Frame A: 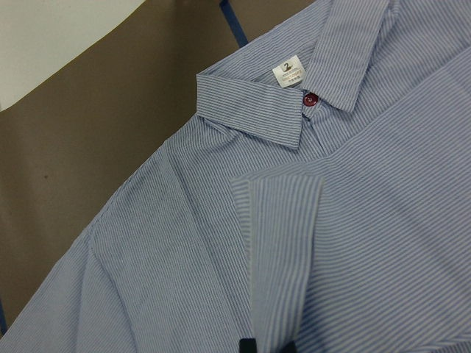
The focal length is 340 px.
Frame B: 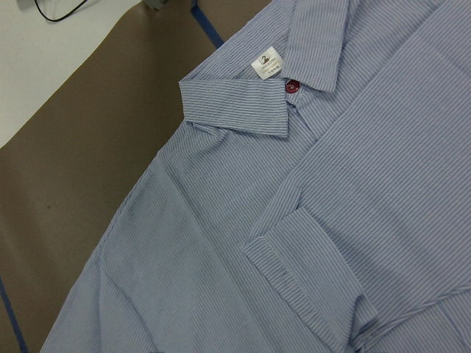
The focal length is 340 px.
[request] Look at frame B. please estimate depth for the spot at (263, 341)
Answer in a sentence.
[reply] I'd estimate 298 millimetres.
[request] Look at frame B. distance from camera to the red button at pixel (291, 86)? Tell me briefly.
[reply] Approximately 310 millimetres.
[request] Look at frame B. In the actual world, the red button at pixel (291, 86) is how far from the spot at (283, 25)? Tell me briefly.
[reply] Roughly 61 millimetres in a straight line.
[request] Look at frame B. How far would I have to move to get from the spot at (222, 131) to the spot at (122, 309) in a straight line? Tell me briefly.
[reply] Around 216 millimetres.
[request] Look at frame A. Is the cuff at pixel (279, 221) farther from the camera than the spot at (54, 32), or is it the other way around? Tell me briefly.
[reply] the spot at (54, 32)
